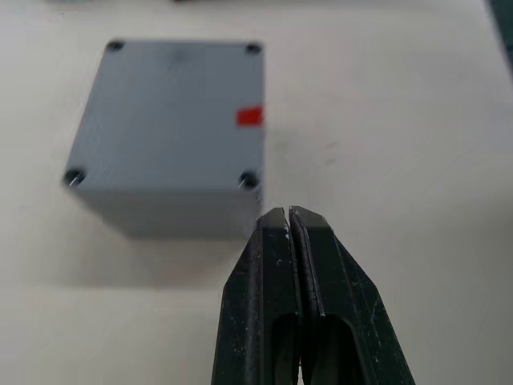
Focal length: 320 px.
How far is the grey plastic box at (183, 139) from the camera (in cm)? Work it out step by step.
Real span ≈ 7.1 cm
Opposite edges: (76, 137), (263, 141)
Span in pixels = √((263 − 76)² + (141 − 137)²) = 187 px
Distance from the camera = focal length × real span / span in pixels = 320 × 7.1 / 187 = 12.1 cm
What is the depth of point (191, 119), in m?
0.12
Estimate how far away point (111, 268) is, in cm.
14.9
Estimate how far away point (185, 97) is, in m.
0.13
